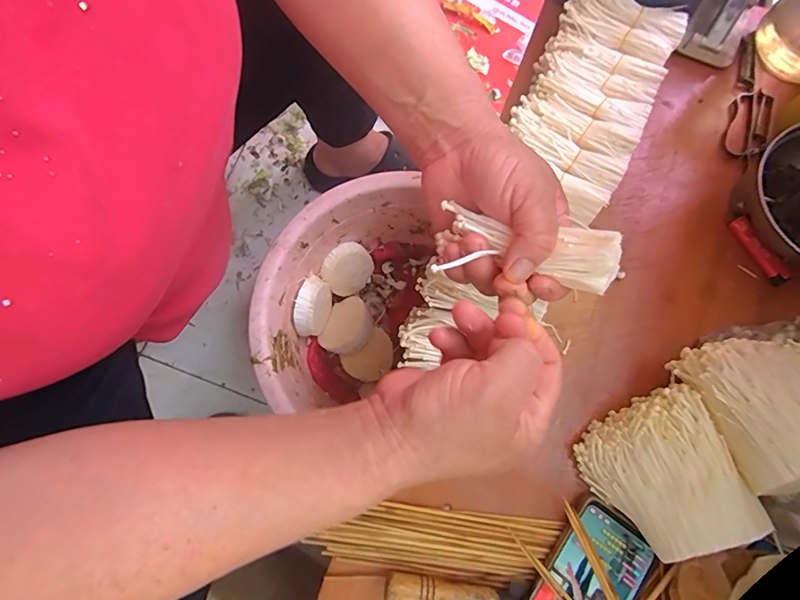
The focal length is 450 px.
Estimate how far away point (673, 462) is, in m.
0.330
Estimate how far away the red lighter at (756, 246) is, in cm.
45.4
